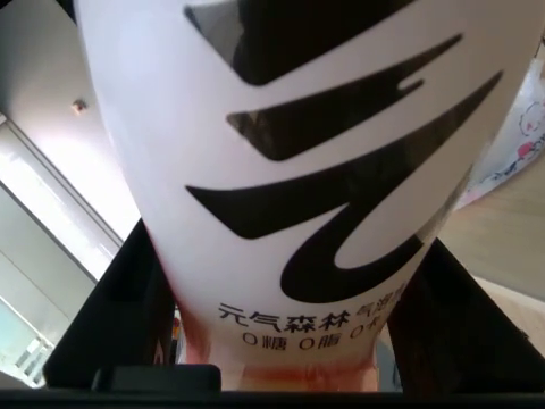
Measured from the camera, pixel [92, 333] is 2.8 inches away.
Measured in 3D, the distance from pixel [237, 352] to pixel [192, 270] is 1.0 inches.
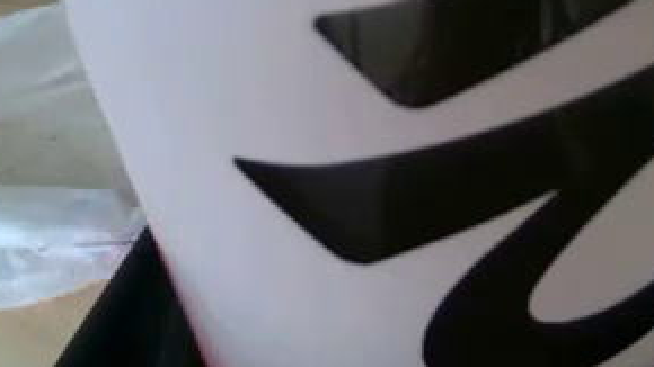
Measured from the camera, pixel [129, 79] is 2.3 inches away.
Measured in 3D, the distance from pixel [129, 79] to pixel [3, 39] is 20.6 inches.
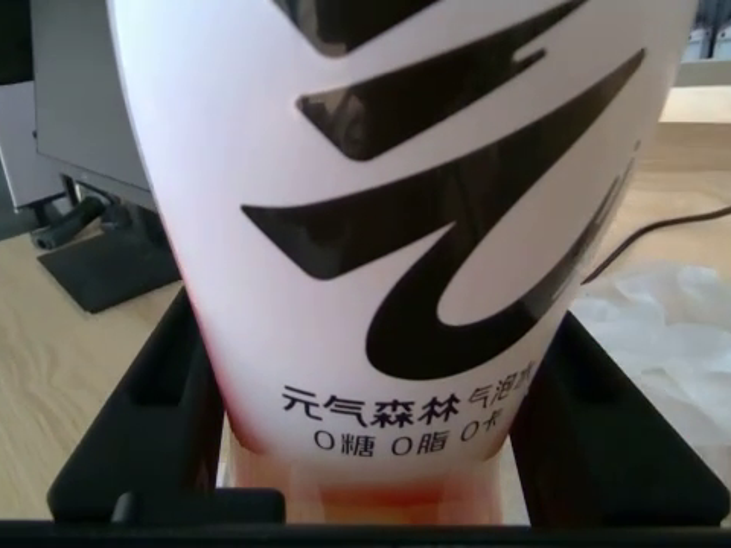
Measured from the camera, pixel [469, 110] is 1.8 inches away.
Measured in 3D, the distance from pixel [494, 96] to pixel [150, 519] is 2.4 inches.
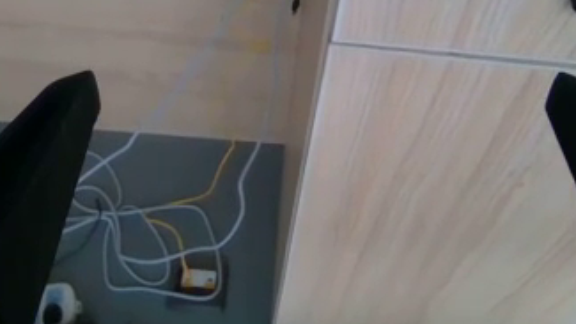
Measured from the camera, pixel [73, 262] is 45.4 inches away.
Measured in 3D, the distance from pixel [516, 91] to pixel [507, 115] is 1.3 inches.
